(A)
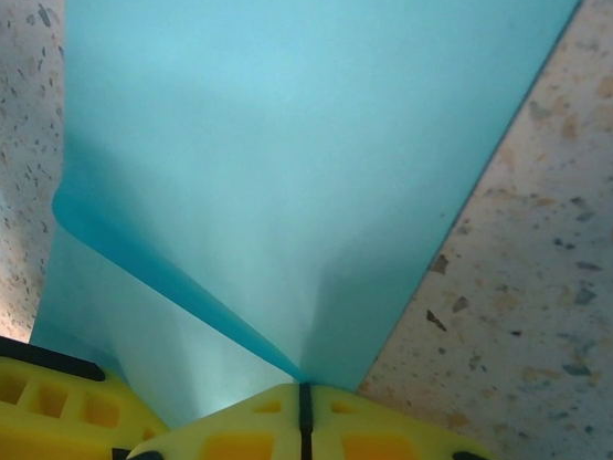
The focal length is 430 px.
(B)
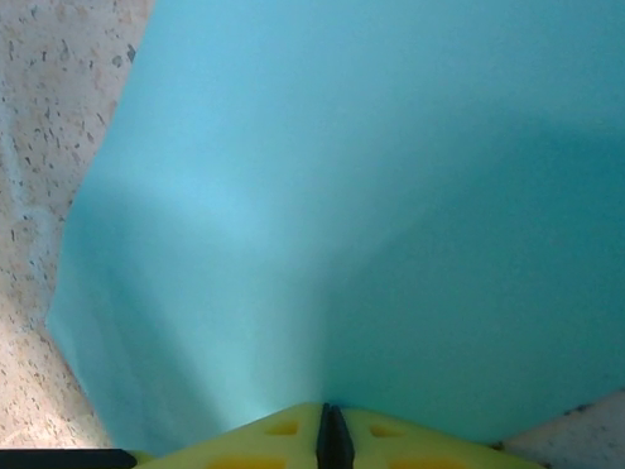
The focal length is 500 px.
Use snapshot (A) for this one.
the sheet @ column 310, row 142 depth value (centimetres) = 7.4
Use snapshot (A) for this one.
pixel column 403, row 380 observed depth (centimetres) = 7.9
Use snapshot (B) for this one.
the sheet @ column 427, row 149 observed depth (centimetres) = 6.6
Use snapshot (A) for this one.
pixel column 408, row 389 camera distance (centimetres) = 7.9
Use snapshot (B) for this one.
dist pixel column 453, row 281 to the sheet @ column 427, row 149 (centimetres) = 1.9
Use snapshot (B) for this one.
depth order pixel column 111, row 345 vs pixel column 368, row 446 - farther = pixel column 111, row 345
